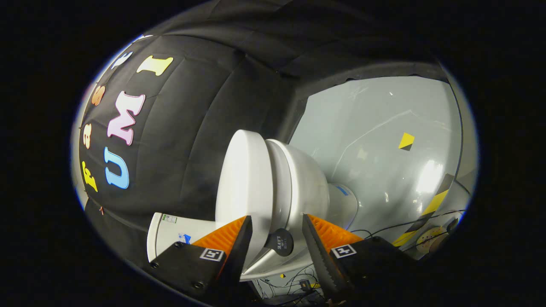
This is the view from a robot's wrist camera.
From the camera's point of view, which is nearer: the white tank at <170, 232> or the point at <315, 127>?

the white tank at <170, 232>

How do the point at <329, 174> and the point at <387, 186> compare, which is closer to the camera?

the point at <387, 186>

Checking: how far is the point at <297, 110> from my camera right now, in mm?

777mm

